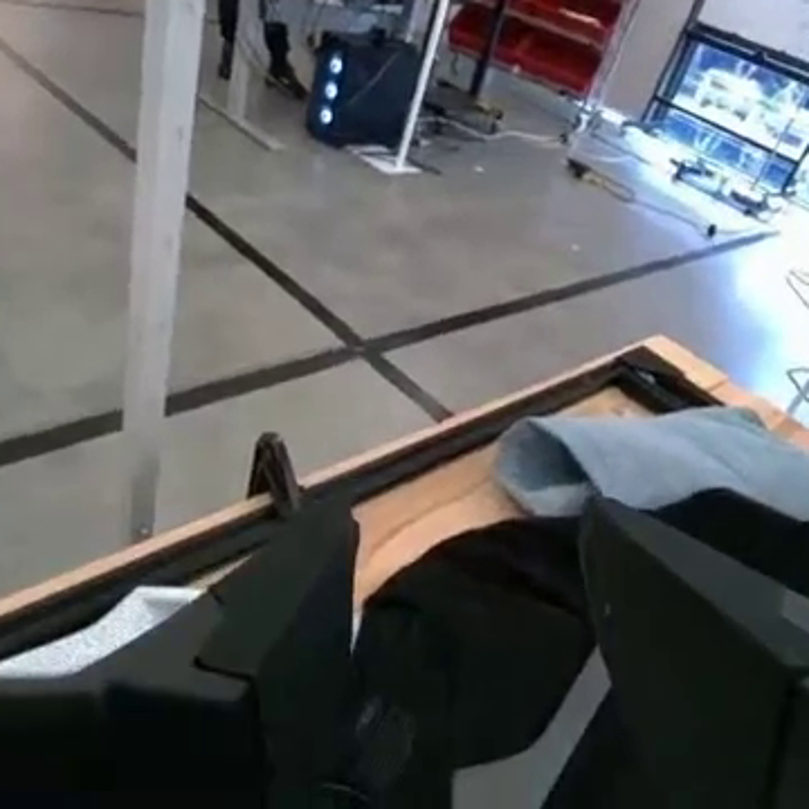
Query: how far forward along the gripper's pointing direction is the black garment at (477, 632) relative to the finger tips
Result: about 301 millimetres
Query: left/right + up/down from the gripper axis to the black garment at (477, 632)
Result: 32 millimetres right, then 241 millimetres down
